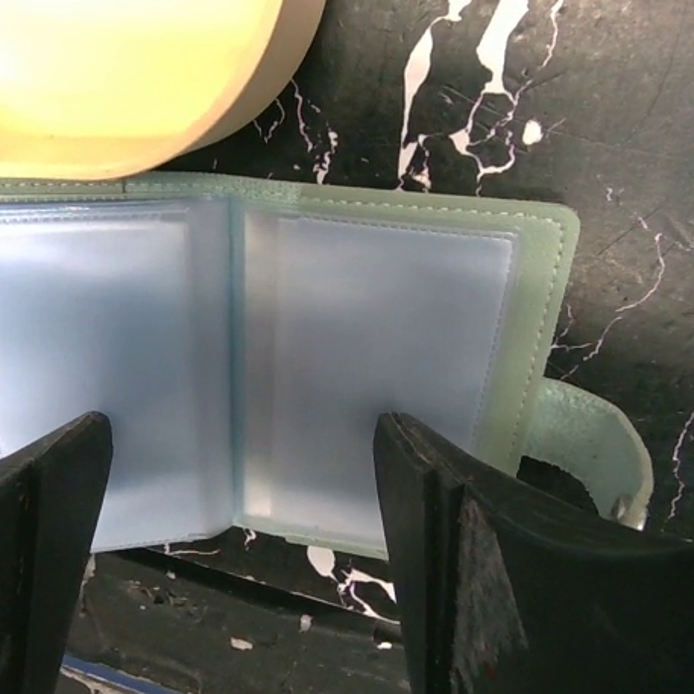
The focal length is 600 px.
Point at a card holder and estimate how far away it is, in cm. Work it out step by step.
Location: (245, 319)
Opposite edges: (207, 534), (215, 176)
Size in pixels = √((215 - 207)² + (534 - 176)²) = 358 px
True size ≈ 9.8 cm
Distance = focal length × true size / size in pixels = 600 × 9.8 / 358 = 16.4 cm
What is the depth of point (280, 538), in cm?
18.2
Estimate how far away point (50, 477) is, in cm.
10.5
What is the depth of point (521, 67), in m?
0.117
